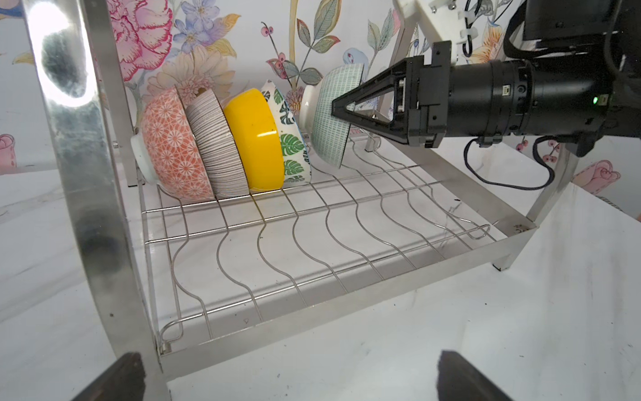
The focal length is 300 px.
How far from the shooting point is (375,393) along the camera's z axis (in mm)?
242

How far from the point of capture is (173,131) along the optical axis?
0.254 metres

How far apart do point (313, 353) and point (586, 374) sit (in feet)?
0.799

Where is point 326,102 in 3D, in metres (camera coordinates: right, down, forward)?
(0.004, -0.093, 0.309)

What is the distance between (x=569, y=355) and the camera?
304 millimetres

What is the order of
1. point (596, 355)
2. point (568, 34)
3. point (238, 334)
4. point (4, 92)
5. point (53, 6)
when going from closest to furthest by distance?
point (53, 6) < point (238, 334) < point (568, 34) < point (596, 355) < point (4, 92)

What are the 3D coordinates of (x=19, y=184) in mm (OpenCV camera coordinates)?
(-368, -18, 336)

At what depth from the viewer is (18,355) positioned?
0.208 m

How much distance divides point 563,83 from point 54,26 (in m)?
0.297

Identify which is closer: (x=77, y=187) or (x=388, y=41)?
(x=77, y=187)

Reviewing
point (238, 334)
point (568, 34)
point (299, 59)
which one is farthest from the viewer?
point (299, 59)

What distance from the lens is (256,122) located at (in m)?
0.294

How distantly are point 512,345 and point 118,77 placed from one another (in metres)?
0.455

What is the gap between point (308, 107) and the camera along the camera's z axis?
0.323 m

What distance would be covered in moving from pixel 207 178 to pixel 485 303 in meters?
0.304

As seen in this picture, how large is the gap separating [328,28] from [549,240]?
1.422 ft

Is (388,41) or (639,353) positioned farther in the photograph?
(388,41)

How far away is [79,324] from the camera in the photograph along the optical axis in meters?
0.233

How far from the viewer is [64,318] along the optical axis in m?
0.234

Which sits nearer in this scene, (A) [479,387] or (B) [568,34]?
(A) [479,387]

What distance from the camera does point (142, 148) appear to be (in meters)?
0.268

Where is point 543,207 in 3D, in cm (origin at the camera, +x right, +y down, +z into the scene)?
(21.7, 0.7, 32.2)

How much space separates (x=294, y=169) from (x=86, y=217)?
0.219 m
